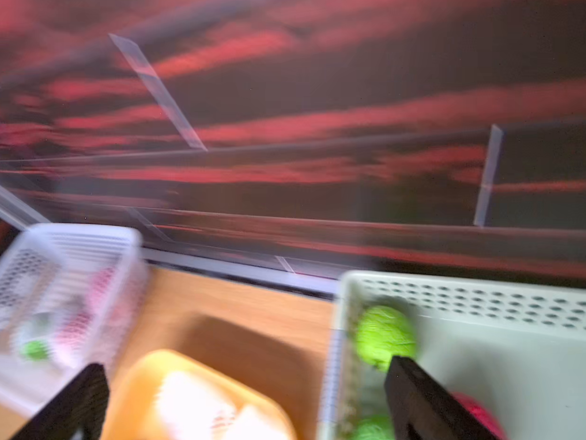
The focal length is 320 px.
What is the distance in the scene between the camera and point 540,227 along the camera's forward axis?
0.942 feet

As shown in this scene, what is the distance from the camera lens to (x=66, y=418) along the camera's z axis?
7.5 cm

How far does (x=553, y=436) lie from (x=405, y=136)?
302 mm

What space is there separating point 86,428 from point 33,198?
0.714 metres

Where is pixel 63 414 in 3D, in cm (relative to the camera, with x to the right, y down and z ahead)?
(-5.7, 4.5, 7.4)

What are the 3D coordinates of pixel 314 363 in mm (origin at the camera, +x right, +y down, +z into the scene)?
(24, 171, 430)

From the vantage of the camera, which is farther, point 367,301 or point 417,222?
point 367,301

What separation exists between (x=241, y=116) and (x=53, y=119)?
239mm

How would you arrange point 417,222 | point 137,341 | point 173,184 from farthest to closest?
point 137,341, point 173,184, point 417,222

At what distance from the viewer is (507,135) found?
8.68 inches

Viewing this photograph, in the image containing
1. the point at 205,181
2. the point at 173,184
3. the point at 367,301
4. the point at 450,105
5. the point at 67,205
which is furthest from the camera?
the point at 67,205

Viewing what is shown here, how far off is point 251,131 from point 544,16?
18.2 centimetres

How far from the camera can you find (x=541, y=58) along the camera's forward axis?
0.586 feet

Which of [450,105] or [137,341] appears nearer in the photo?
[450,105]

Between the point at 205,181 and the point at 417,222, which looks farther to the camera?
the point at 205,181

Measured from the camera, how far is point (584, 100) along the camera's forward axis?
0.635 ft

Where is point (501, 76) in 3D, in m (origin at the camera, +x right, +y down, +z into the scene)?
(0.112, -0.074, 0.189)

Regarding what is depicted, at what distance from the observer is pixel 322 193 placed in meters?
0.312

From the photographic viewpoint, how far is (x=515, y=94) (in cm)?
19.7

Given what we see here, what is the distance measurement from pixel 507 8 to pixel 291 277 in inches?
16.20

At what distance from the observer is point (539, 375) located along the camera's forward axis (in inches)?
14.48

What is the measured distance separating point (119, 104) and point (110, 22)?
8.1 centimetres

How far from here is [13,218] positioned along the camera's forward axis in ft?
2.246
